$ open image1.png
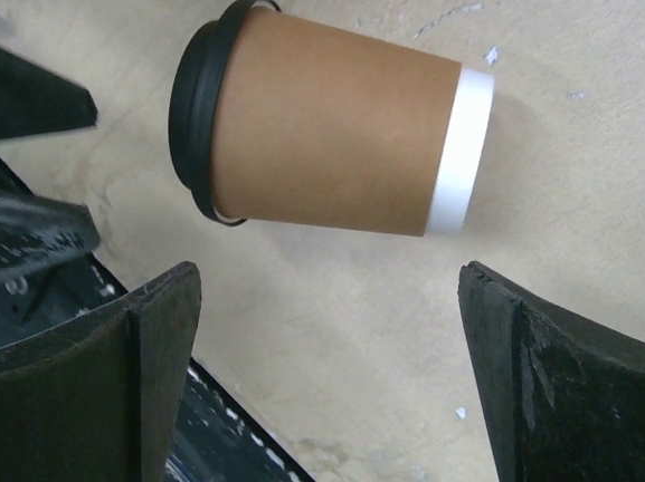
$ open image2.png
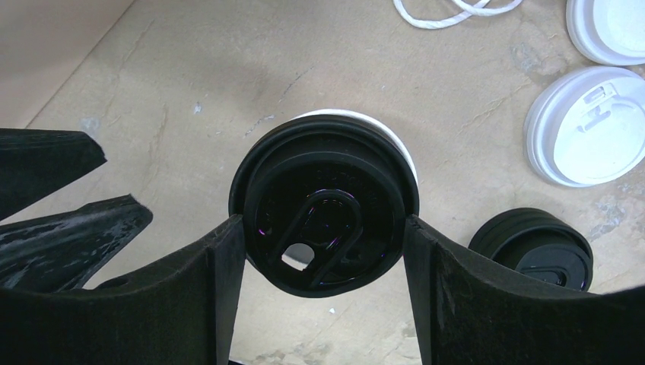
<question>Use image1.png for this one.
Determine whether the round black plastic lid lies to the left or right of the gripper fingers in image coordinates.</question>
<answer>Left</answer>
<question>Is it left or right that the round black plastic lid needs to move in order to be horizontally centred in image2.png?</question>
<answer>Left</answer>
